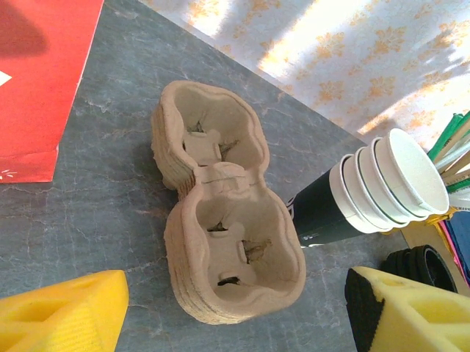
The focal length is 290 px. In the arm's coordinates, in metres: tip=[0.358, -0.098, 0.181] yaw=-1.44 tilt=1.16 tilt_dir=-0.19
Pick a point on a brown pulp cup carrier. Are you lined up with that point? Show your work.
Brown pulp cup carrier: at (237, 260)
Where the gripper would land if lowered straight down: (101, 332)
Offset right in the picture ≈ 0.093 m
Offset up in the picture ≈ 0.059 m
Picture right, in the arm's axes = (cos(yaw), sin(yaw)) = (cos(-1.44), sin(-1.44)) = (0.130, -0.991)
Picture up, in the arm's axes = (-sin(yaw), cos(yaw)) = (0.991, 0.130)
Move = offset right × picture right + offset up × picture up = 0.093 × (0.130, -0.991) + 0.059 × (0.991, 0.130) = (0.071, -0.084) m
New position = tip + move = (0.358, -0.098) + (0.071, -0.084) = (0.429, -0.182) m
Distance to move = √(0.071² + (-0.084)²) = 0.110 m
Lined up (within 0.02 m)? 0.110 ≥ 0.02, so no
